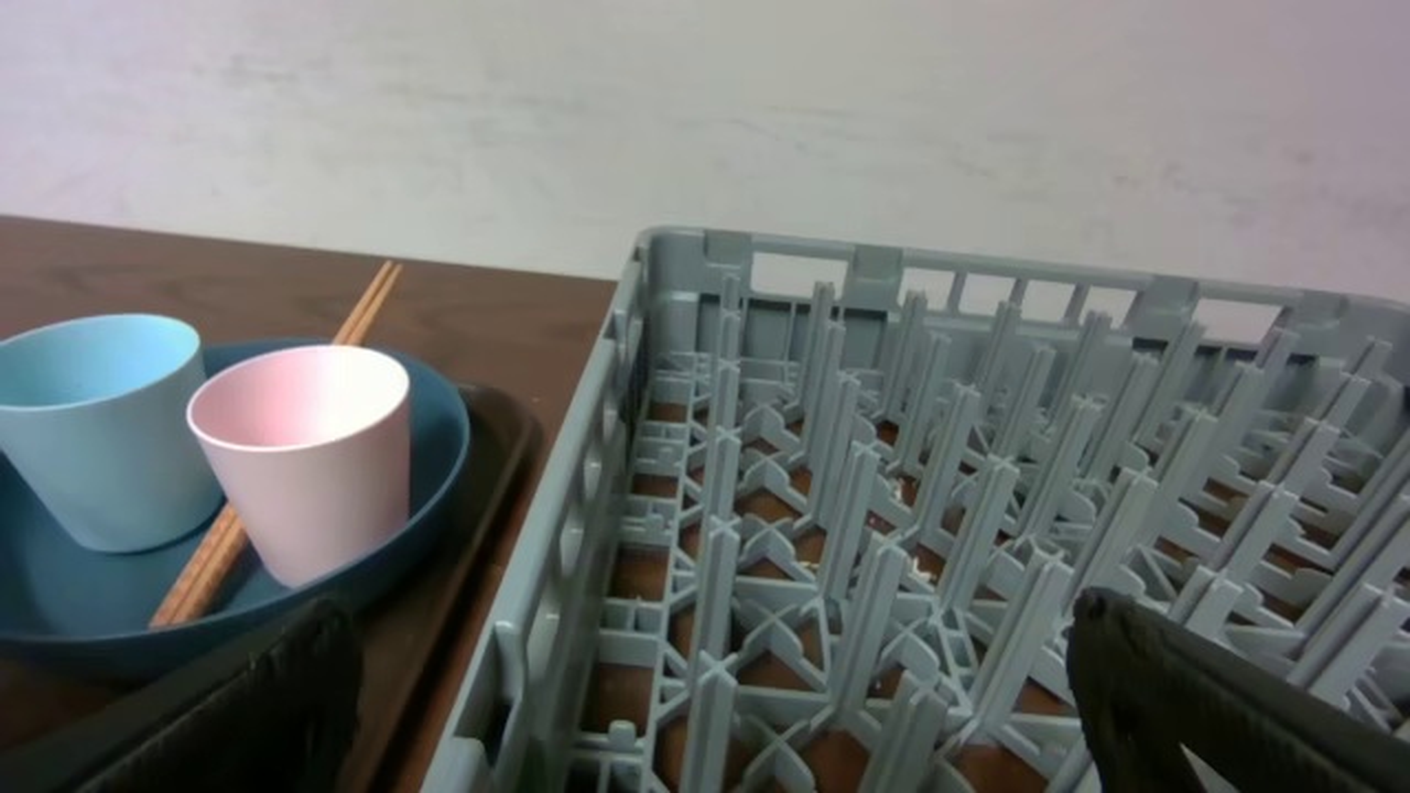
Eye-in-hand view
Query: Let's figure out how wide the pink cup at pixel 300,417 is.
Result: around 3 inches
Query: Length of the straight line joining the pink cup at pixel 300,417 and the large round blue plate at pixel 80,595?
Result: around 4 inches
